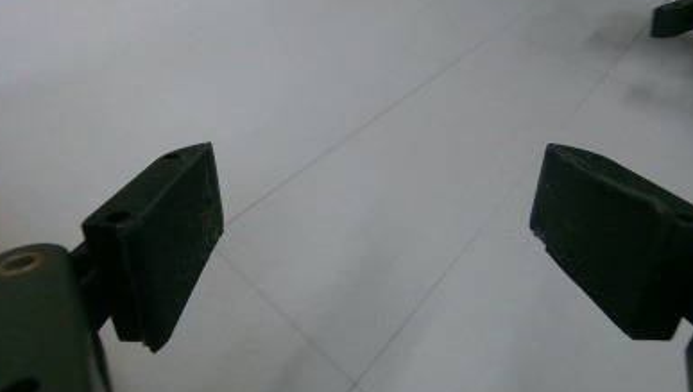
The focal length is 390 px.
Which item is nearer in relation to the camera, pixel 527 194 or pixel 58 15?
pixel 527 194

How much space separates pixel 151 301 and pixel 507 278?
0.511 feet

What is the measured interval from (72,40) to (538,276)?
0.333 m

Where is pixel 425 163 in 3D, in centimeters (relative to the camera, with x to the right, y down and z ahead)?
(4.5, -1.8, 22.3)

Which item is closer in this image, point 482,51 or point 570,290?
point 570,290

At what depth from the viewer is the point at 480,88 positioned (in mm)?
277

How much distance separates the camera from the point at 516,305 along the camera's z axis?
171 mm

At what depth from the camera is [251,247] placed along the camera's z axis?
0.586 ft

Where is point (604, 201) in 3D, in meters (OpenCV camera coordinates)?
(0.052, 0.001, 0.076)

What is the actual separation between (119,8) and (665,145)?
41.2 centimetres

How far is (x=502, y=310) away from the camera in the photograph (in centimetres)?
16.8

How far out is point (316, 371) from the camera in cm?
14.7

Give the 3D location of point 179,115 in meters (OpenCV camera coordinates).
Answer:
(-0.099, -0.048, 0.233)

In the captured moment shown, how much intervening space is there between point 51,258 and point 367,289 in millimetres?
125

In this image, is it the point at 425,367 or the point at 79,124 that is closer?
the point at 425,367

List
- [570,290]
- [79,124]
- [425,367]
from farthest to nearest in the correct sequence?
[79,124] → [570,290] → [425,367]

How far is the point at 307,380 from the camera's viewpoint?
144 mm

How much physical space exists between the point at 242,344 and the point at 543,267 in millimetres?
141

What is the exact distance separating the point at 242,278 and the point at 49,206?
0.102 meters

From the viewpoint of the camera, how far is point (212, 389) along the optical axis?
0.459 feet

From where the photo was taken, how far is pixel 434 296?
170 mm

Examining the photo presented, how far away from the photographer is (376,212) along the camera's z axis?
198mm

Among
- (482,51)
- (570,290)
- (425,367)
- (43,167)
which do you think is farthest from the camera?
(482,51)
